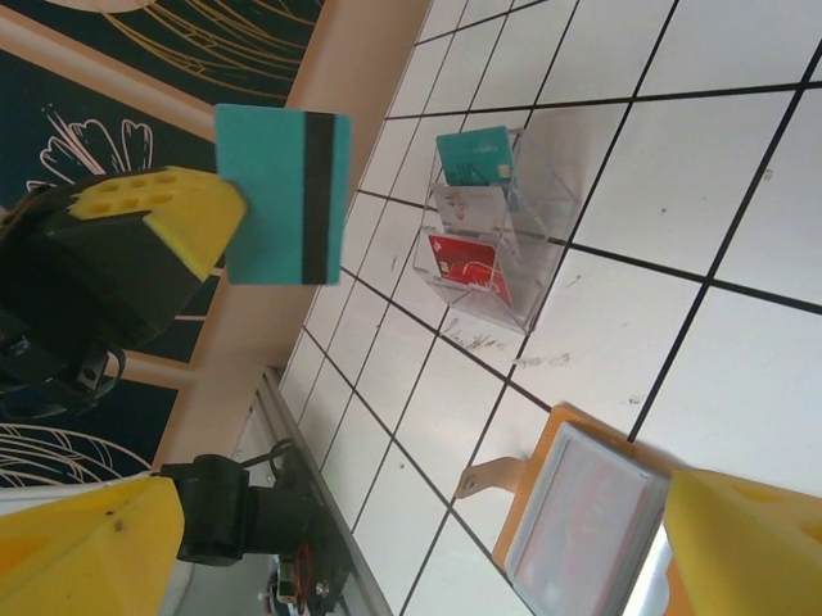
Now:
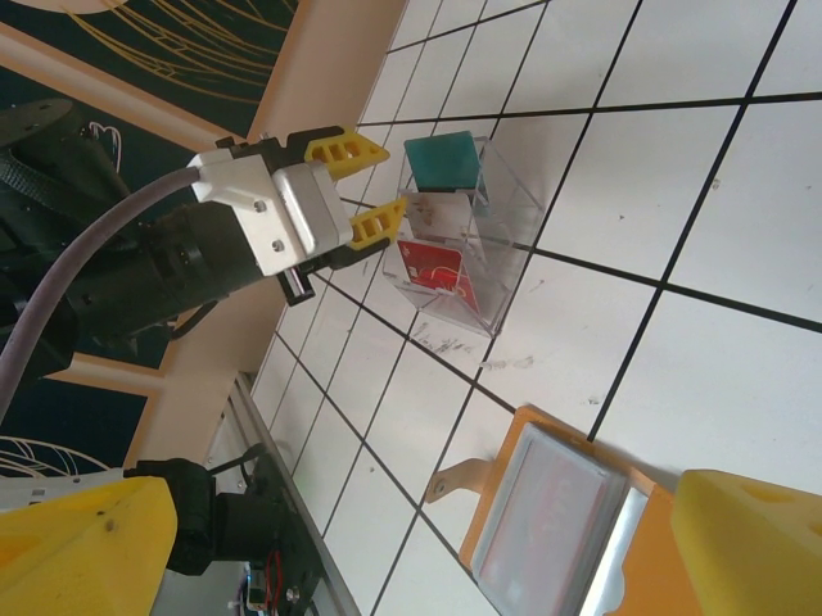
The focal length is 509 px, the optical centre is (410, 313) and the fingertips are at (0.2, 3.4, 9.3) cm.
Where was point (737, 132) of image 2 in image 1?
[792, 120]
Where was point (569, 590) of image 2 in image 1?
[610, 594]
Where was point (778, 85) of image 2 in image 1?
out of view
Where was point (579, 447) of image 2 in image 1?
[619, 448]
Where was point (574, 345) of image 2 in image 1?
[613, 343]
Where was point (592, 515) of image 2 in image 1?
[634, 518]
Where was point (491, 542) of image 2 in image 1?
[526, 542]
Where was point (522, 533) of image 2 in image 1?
[559, 534]
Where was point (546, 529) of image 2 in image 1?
[585, 531]
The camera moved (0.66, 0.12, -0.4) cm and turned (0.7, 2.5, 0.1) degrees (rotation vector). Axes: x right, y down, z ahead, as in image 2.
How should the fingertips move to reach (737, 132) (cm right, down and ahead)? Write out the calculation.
Same point in image 1: (792, 120)
Lens distortion: small
Corrected for the turn = (792, 120) rotated by (-0.7, -2.5, -0.1) degrees = (756, 132)
Shift in x = 756 - 737 = 19 px
Pixels from centre = 756 - 410 = 346 px
Depth = (focal length * move right - pixels from centre * move ahead) / shift = (509 * 0.66 - 346 * (-0.4)) / 19 = (335.94 - (-138.4)) / 19 = 474.34 / 19 = 25.0 cm
Right of the camera: about 16.3 cm
Down from the camera: about -9.0 cm
Offset = (right, down, depth) - fingertips = (16.3, -9.0, 25.0) - (0.2, 3.4, 9.3) = (16.1, -12.4, 15.7) cm
Is that point where the fingertips would close? no
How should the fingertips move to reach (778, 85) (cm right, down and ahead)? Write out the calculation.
Same point in image 1: out of view, so can't triangulate
Depth by eye: about 24.0 cm
Right of the camera: about 17.6 cm
Down from the camera: about -10.9 cm
Offset = (right, down, depth) - fingertips = (17.6, -10.9, 24.0) - (0.2, 3.4, 9.3) = (17.4, -14.3, 14.7) cm
Is that point where the fingertips would close? no
